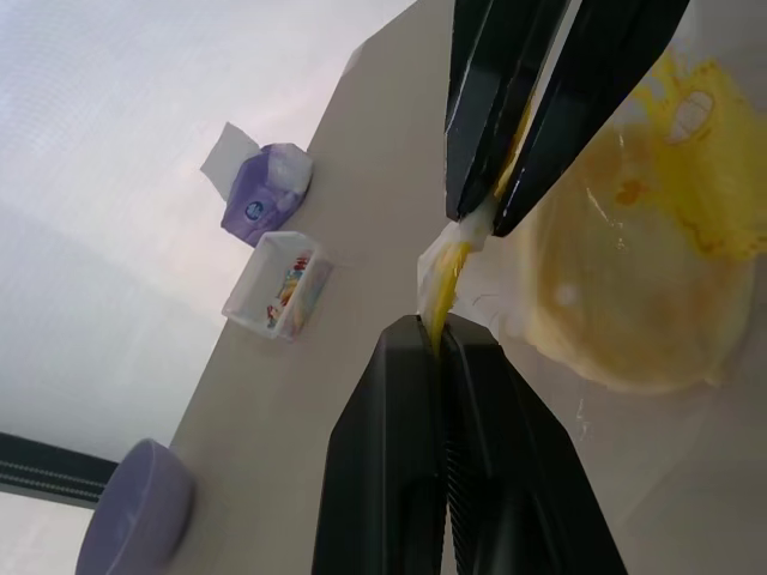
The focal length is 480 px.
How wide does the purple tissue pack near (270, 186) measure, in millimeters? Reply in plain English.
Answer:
The width across the purple tissue pack near (270, 186) works out to 92 mm.
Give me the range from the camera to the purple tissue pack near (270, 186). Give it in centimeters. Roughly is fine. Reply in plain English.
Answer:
Measured from the camera, the purple tissue pack near (270, 186) is 62 cm away.
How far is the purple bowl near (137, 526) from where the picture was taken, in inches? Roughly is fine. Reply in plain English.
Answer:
The distance between the lens and the purple bowl near (137, 526) is 16 in.
